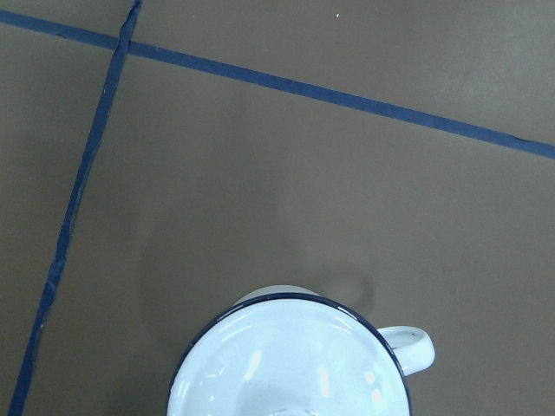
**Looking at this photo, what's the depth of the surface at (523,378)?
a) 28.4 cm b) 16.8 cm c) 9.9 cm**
a

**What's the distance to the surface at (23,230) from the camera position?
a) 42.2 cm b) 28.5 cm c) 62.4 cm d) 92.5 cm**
b

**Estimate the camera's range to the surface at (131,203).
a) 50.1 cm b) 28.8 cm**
b

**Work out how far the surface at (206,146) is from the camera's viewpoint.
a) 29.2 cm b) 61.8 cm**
a

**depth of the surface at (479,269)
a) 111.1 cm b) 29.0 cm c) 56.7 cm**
b

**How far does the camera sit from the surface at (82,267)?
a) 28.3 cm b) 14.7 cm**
a

